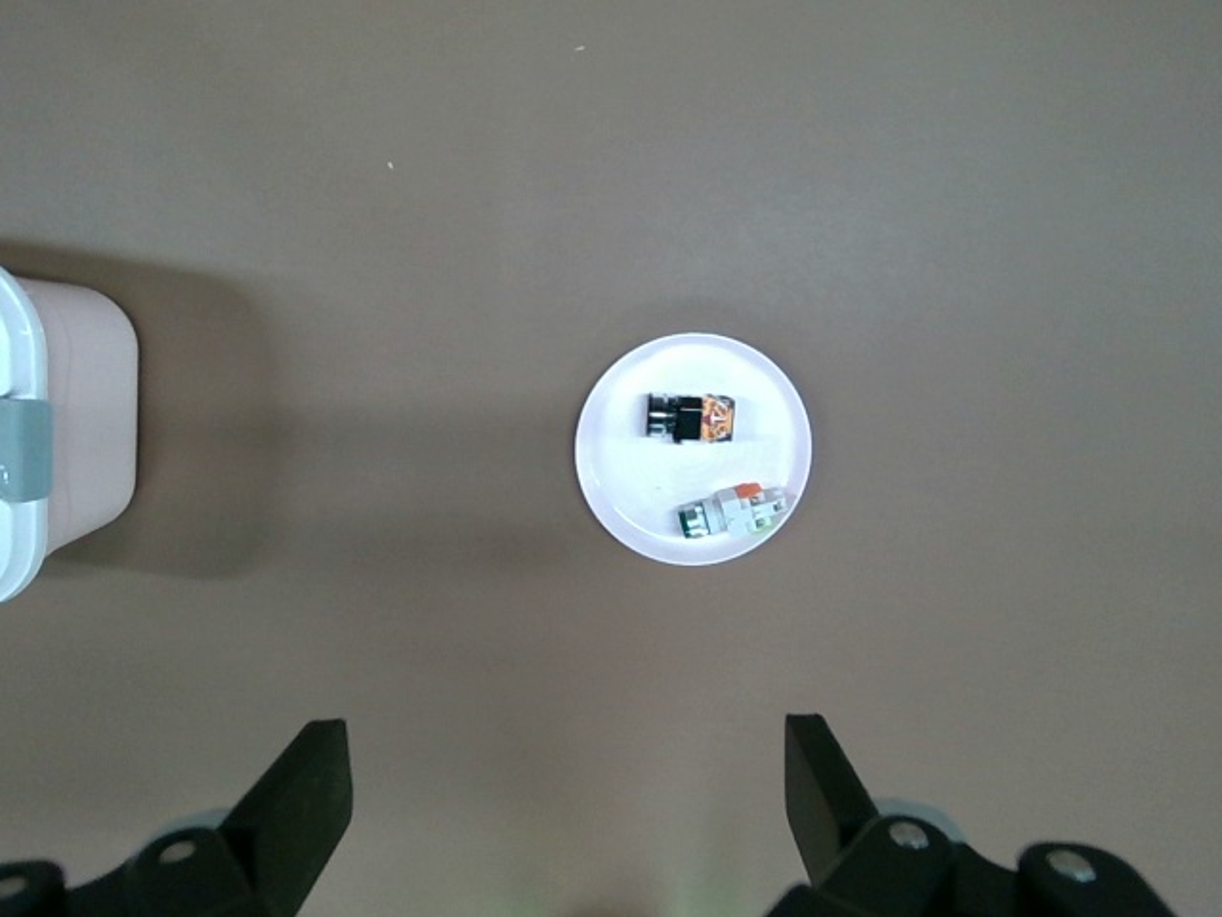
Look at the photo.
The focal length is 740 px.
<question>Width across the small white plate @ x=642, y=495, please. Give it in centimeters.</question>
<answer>About 18.7cm</answer>
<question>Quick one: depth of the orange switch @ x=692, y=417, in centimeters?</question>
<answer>About 56.5cm</answer>
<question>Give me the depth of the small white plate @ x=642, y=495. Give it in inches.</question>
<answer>About 23.7in</answer>
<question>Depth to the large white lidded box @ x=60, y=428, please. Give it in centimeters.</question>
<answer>About 49.6cm</answer>
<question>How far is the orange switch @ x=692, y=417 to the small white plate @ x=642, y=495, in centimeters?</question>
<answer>About 8.1cm</answer>
